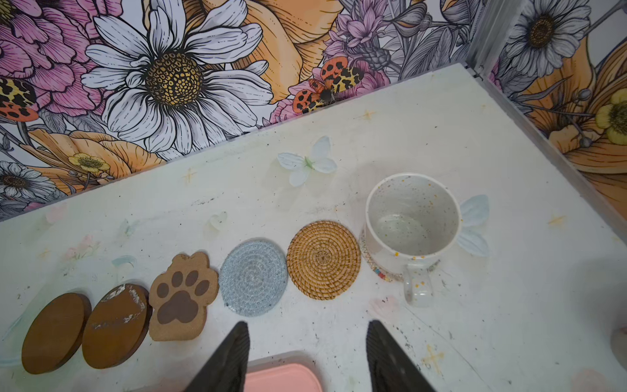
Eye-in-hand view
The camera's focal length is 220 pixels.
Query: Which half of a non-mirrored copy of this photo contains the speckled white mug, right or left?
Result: right
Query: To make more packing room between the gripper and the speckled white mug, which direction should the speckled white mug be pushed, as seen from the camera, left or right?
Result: right
